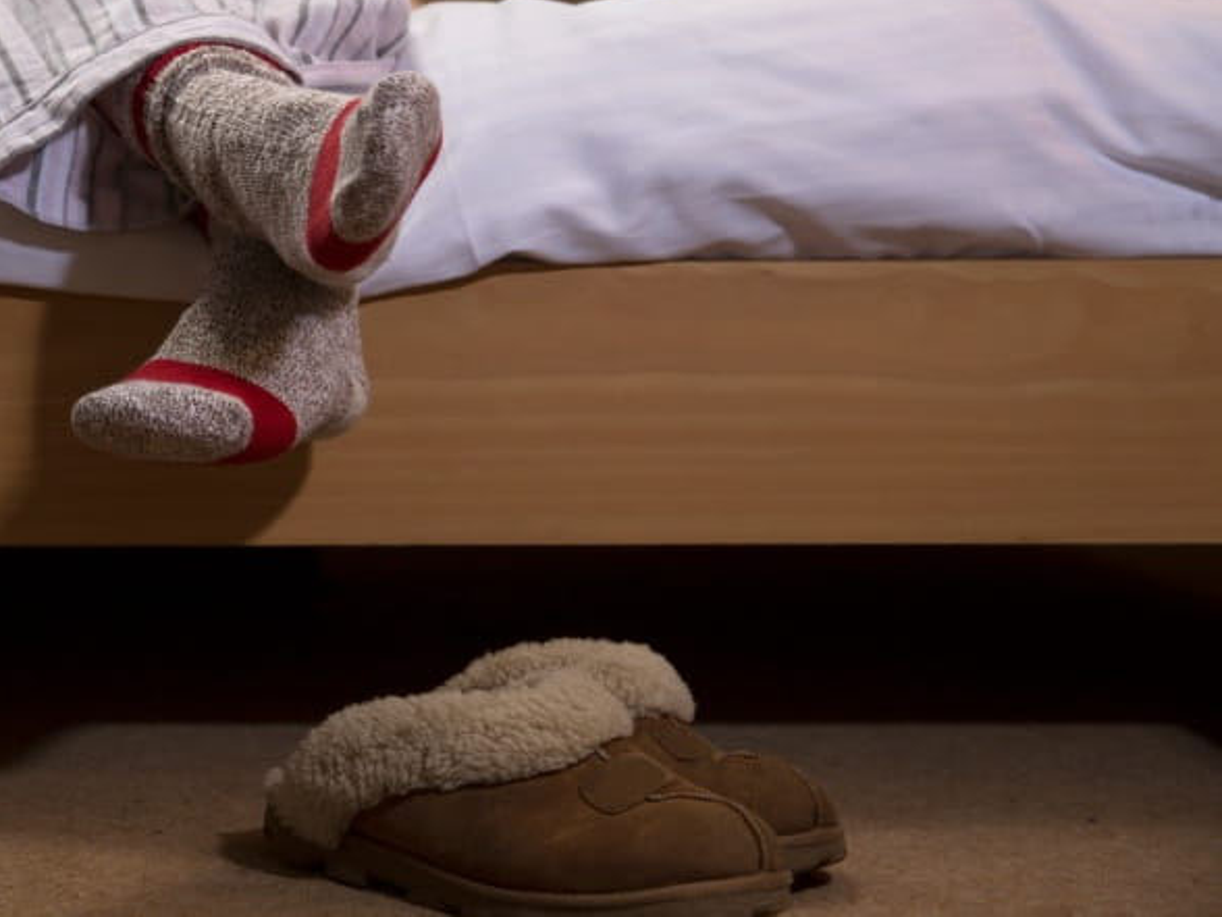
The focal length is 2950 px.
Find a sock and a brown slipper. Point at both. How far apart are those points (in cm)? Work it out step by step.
Sock: pixel (285, 152), depth ≈ 132.7 cm
Brown slipper: pixel (676, 739), depth ≈ 140.9 cm
Gap across the image ≈ 33.4 cm
Depth gap = 140.9 − 132.7 = 8.2 cm
Distance = √(gap across the image² + depth gap²) = √(33.4² + 8.2²) = 34.4 cm
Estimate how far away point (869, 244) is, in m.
1.513
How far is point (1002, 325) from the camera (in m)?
1.513
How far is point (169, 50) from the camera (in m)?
1.442
